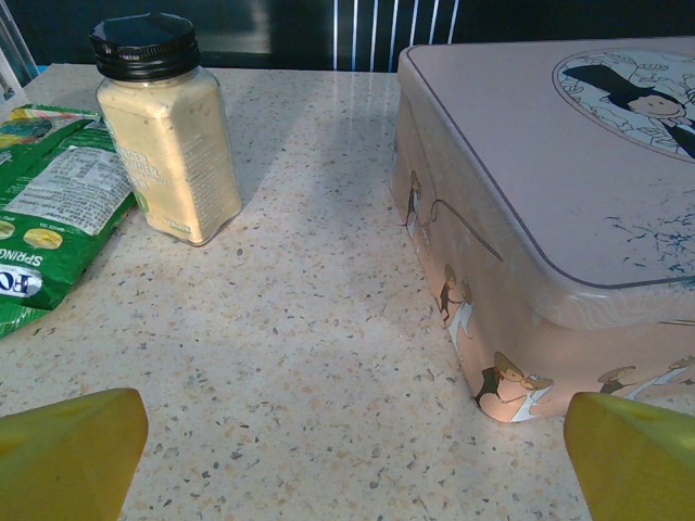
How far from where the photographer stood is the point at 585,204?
0.452 ft

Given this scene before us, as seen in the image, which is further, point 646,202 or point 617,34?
point 617,34

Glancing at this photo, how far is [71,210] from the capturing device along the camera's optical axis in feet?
0.742

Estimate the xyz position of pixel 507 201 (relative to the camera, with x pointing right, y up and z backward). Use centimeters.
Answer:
(5.2, 1.9, -13.8)

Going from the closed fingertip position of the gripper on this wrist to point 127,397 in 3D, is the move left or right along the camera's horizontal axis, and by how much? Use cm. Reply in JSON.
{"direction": "left", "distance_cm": 4.7}

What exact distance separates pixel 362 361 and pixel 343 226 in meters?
0.092

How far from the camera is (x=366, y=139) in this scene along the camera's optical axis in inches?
12.76

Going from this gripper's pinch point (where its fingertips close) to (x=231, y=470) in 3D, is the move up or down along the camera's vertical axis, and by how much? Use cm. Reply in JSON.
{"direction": "down", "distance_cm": 4.5}

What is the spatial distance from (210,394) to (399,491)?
3.39 inches

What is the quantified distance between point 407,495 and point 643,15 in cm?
47.7

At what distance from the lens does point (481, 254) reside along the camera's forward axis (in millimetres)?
154

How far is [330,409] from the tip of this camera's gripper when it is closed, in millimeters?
88

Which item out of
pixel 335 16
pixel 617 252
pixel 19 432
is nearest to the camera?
pixel 19 432

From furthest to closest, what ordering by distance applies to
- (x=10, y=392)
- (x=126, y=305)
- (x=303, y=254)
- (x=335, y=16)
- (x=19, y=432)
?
(x=335, y=16)
(x=303, y=254)
(x=126, y=305)
(x=10, y=392)
(x=19, y=432)

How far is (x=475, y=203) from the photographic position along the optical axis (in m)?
0.155

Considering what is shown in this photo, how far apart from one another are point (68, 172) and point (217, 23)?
0.239 m

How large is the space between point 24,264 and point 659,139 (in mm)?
290

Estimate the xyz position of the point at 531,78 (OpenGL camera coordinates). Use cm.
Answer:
(8.9, 8.8, -20.4)

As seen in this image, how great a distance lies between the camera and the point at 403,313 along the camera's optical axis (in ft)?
0.693

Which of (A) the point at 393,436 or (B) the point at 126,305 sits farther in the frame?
(B) the point at 126,305

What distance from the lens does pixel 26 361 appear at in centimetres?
18.7

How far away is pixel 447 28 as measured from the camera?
15.86 inches

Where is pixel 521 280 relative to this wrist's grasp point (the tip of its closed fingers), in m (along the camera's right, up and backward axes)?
(0.051, 0.028, -0.034)

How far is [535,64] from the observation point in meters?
0.216

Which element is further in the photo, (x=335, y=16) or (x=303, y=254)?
(x=335, y=16)

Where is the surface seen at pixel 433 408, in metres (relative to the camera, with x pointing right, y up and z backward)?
(0.036, -0.063, -0.177)

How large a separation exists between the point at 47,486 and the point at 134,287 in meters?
0.167
